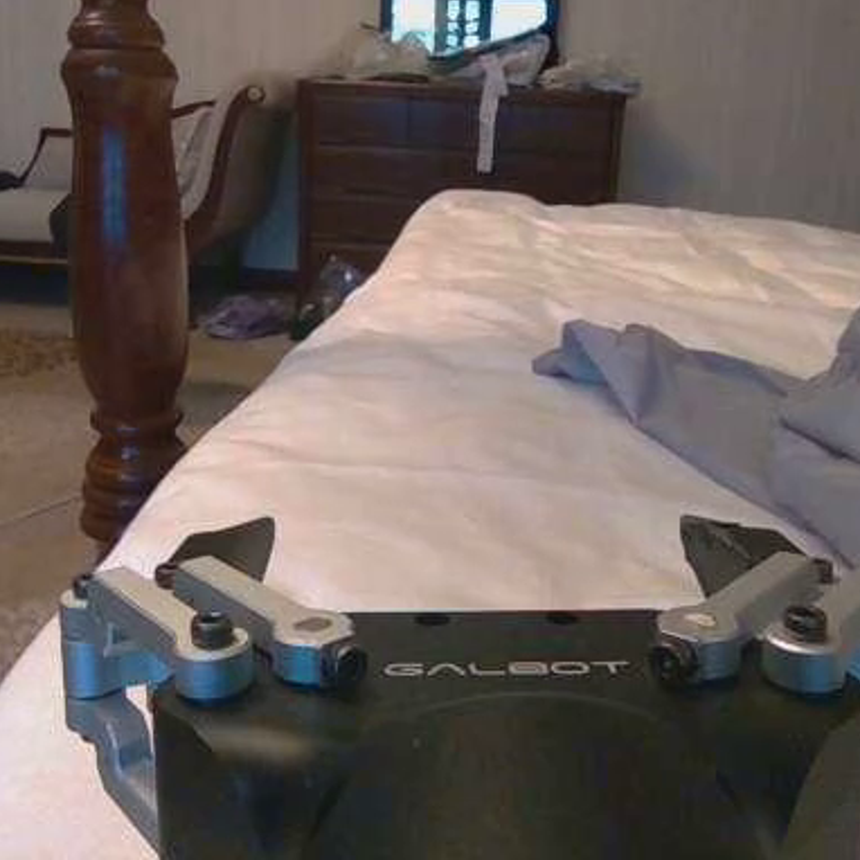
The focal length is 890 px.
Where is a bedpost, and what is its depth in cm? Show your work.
Position in the image: (129, 264)
Edges: (74, 163), (168, 159)
Size in pixels = sqrt((168 - 74)^2 + (163 - 159)^2) = 94 px
Actual size: about 7.3 cm
Depth = focal length * actual size / size in pixels = 890 * 7.3 / 94 = 69.1 cm
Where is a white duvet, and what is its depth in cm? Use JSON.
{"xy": [431, 476], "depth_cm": 41.6}
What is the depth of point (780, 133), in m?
3.557
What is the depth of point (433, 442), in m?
0.460
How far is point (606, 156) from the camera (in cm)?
314.8
